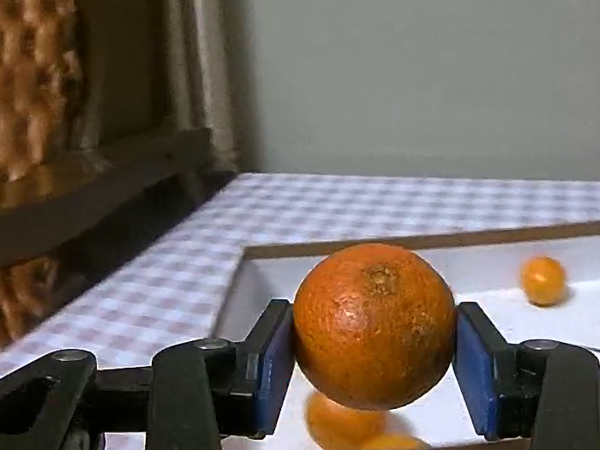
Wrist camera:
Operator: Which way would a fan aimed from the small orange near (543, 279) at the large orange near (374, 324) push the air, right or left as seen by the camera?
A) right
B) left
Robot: B) left
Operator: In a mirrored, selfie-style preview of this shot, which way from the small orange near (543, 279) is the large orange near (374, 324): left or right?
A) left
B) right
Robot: B) right
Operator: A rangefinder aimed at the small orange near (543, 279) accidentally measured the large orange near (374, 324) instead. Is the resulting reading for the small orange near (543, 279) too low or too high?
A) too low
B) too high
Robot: A) too low
